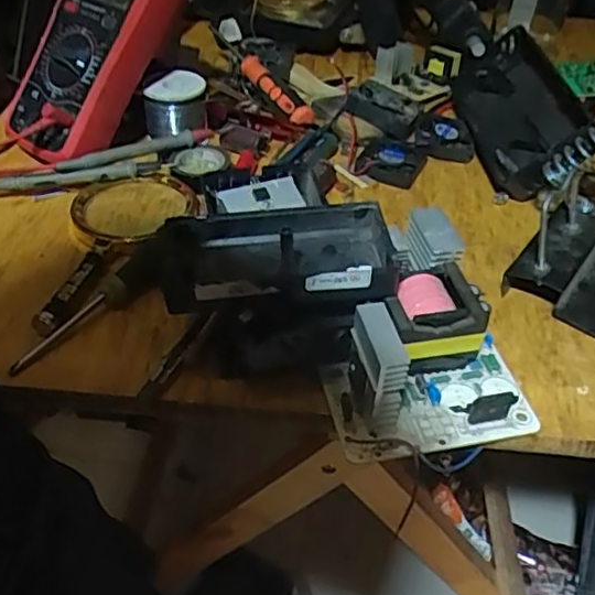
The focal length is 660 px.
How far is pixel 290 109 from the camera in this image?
56.4cm

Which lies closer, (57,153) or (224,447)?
(57,153)

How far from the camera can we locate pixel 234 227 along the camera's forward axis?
39.0 centimetres

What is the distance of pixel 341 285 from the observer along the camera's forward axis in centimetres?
35.4

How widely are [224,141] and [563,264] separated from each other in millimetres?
284

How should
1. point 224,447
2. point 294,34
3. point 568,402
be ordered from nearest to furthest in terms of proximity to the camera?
point 568,402, point 294,34, point 224,447

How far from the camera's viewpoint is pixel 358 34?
68.1 cm

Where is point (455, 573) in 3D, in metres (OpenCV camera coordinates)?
(0.171, 0.298, 0.710)

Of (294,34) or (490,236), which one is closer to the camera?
(490,236)

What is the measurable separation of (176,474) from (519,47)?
2.315 ft

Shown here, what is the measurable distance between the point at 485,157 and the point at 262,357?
292 mm

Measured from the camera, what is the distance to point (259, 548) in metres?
0.849

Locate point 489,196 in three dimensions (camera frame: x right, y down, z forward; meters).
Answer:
(0.152, -0.080, 0.521)

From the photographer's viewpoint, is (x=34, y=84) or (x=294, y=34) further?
(x=294, y=34)

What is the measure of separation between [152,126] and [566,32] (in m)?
0.490

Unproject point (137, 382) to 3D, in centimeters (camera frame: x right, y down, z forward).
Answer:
(-9.1, 4.9, 37.4)

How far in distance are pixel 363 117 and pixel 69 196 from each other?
0.252m

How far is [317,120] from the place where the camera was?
1.883 feet

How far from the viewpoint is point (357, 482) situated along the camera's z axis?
601mm

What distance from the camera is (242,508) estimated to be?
622mm

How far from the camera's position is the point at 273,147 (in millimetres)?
568

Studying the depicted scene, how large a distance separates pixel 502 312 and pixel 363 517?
0.549m

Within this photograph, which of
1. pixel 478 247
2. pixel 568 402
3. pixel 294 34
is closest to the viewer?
pixel 568 402
